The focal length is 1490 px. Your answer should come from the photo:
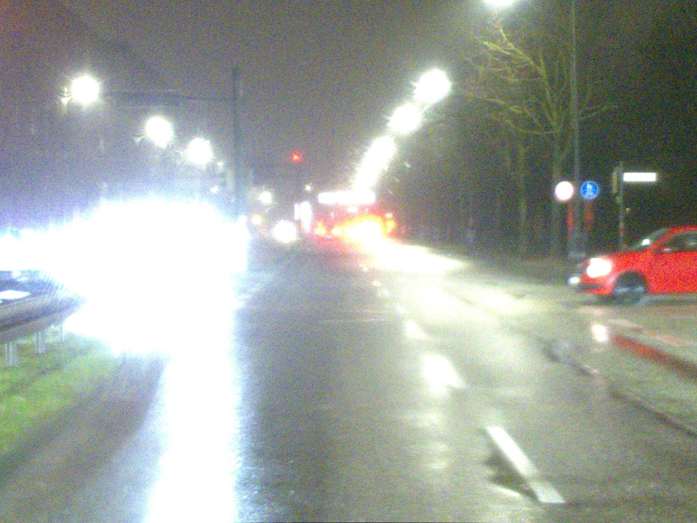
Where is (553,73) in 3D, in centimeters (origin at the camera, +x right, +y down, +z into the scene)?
(800, -727, 5817)

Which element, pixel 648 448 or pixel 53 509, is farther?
pixel 648 448

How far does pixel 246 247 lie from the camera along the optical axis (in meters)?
42.2

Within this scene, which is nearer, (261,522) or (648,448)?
(261,522)

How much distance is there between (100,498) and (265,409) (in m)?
4.25

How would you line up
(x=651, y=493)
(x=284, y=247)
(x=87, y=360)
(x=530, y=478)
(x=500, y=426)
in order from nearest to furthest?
(x=651, y=493), (x=530, y=478), (x=500, y=426), (x=87, y=360), (x=284, y=247)

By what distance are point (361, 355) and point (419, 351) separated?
2.87ft

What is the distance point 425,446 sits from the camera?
10720mm

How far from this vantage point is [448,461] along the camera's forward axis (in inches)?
393

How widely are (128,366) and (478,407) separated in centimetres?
383

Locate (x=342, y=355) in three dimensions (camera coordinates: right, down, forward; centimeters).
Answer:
(-7, 112, 1789)

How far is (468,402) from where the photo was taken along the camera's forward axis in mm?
13348

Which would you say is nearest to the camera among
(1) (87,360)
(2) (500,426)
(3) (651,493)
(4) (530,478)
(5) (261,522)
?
(5) (261,522)

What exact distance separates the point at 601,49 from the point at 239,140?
21.3 meters

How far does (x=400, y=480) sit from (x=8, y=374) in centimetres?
504

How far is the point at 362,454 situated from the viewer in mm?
10496

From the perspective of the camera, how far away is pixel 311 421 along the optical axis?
12046 millimetres

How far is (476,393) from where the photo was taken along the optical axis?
13899 millimetres

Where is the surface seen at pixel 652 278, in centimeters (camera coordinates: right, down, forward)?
(564, 31, 2765)

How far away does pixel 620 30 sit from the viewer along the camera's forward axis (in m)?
59.0

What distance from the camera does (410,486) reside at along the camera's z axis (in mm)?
9205

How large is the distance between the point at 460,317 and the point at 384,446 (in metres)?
13.0

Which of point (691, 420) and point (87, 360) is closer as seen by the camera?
point (691, 420)
